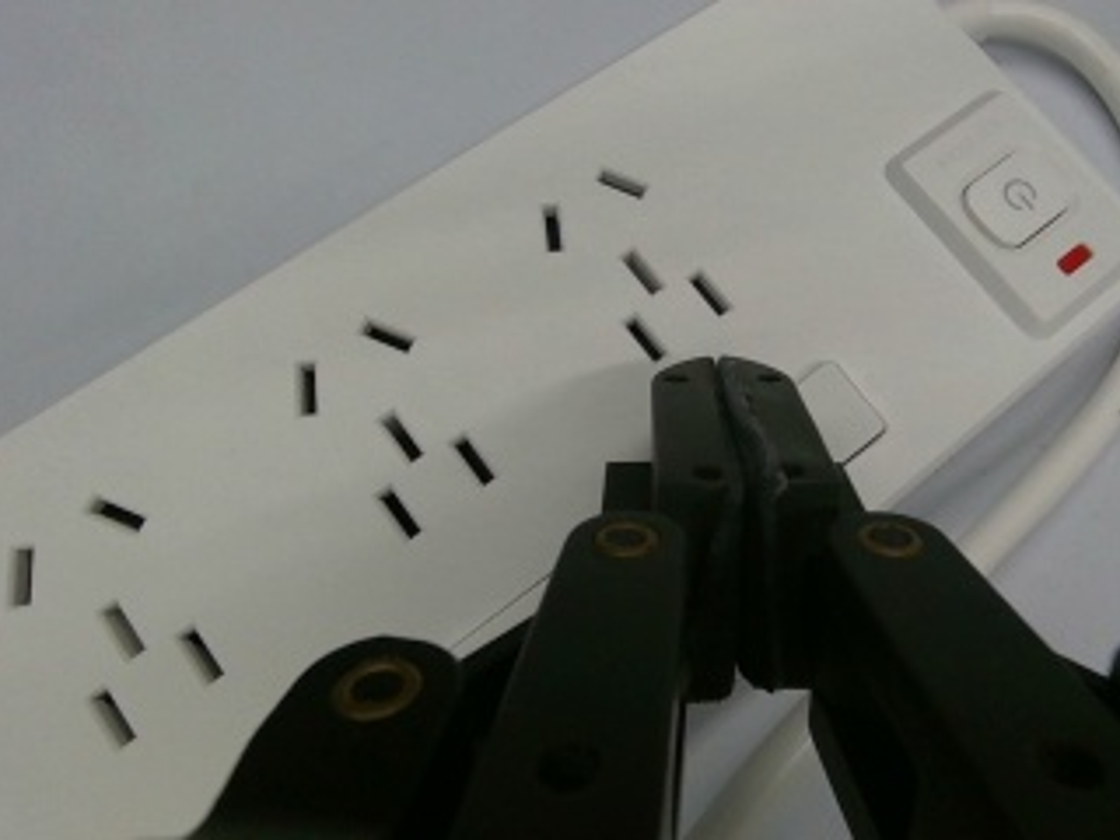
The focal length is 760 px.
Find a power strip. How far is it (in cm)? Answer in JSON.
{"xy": [796, 197], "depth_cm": 12.3}
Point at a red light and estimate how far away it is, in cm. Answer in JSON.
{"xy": [1079, 253], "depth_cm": 12.3}
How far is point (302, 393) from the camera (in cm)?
11.1
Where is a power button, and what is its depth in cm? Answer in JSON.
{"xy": [1016, 197], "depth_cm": 12.3}
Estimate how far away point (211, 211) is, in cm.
14.2
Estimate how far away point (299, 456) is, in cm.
10.8
